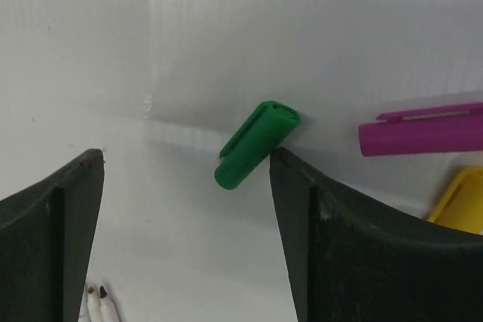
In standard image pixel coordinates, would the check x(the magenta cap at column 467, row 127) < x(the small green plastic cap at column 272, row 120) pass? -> no
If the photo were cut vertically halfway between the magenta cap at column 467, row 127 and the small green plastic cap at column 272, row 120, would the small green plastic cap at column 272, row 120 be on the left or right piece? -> left
